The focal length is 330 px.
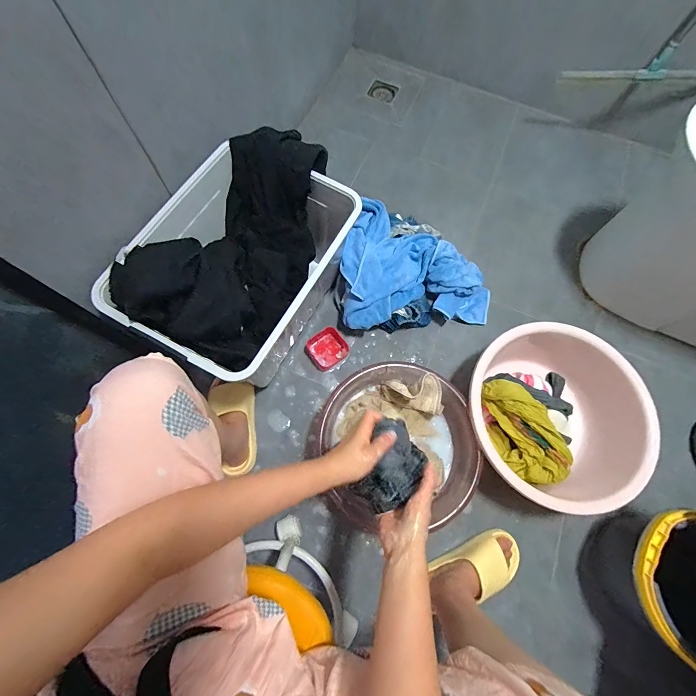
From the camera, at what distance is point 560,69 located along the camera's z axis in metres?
0.986

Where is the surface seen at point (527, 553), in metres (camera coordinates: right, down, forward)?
(0.398, 0.457, 0.738)

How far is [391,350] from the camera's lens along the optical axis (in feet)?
2.853

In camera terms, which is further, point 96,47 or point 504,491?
point 504,491

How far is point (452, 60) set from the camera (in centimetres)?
107.1

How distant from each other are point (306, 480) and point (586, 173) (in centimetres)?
123.6

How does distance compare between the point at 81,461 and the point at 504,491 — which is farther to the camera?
the point at 504,491

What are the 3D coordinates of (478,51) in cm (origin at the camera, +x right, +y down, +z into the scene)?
(40.8, -92.7, 103.6)

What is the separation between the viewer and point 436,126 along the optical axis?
1087 mm

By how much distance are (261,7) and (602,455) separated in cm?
114.4

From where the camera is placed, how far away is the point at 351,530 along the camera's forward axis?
0.729 metres

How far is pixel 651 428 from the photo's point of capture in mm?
652

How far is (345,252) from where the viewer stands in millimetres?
808

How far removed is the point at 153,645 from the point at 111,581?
0.154 m

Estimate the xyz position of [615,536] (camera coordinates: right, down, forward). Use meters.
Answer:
(0.651, 0.457, 0.806)

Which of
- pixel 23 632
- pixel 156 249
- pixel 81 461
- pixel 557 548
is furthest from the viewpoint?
pixel 557 548

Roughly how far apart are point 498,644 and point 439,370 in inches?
21.21

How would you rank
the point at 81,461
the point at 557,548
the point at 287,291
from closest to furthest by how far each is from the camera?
the point at 81,461, the point at 287,291, the point at 557,548

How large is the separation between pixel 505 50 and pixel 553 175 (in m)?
0.403

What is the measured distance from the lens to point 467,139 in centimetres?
107.1

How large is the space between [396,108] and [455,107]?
0.645ft

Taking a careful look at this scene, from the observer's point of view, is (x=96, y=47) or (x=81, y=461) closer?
(x=81, y=461)

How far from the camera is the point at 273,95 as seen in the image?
826mm
